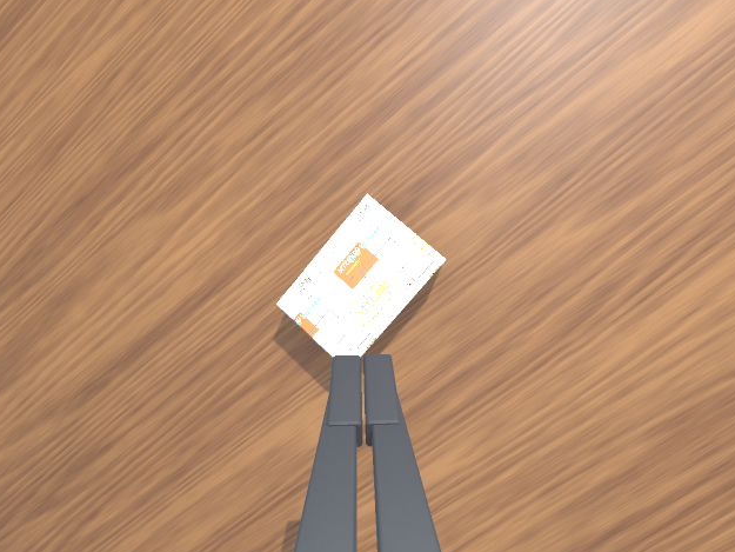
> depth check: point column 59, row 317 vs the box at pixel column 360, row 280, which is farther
Point column 59, row 317
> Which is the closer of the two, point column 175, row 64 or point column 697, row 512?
Point column 697, row 512
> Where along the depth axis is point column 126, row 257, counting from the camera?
About 23.6 cm
